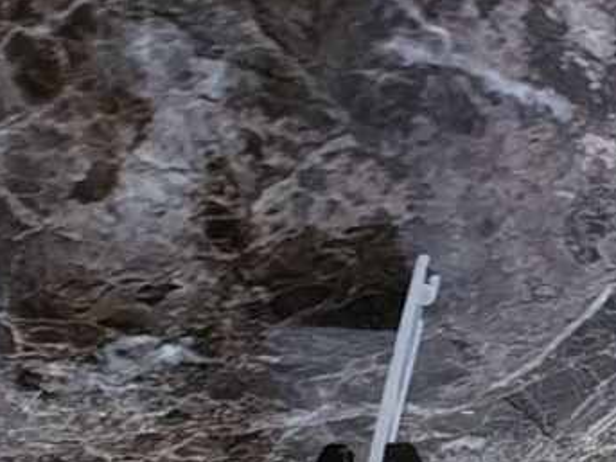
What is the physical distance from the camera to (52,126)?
0.286 feet

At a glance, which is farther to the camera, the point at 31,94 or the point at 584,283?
the point at 584,283

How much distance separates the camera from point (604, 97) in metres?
0.12

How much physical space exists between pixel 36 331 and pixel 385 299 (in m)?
0.07

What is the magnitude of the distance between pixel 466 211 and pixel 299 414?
0.06 meters

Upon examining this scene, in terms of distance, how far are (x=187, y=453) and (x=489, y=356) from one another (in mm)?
72

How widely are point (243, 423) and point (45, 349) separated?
43 mm

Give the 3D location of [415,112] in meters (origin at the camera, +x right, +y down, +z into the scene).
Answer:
(0.019, -0.021, 0.107)

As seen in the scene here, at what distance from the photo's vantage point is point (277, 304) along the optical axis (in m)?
0.11

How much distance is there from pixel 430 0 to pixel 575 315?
9.1 centimetres

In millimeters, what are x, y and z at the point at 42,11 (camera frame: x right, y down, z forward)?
(-39, -30, 80)

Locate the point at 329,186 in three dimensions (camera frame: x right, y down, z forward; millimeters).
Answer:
(4, -8, 107)

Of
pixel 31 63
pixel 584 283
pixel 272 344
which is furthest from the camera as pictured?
pixel 584 283

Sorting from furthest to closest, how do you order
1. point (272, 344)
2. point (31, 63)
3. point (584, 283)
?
point (584, 283)
point (272, 344)
point (31, 63)

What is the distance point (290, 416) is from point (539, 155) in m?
0.07

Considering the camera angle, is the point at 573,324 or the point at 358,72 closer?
the point at 358,72

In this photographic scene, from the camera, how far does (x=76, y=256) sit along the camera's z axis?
97 mm

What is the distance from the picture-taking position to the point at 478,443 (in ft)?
0.50

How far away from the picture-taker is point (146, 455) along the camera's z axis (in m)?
0.12

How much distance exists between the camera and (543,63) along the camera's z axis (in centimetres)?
11.2

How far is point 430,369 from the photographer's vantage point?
0.14 m

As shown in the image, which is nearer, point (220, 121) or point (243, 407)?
point (220, 121)

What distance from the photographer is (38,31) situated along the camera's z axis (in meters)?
0.08
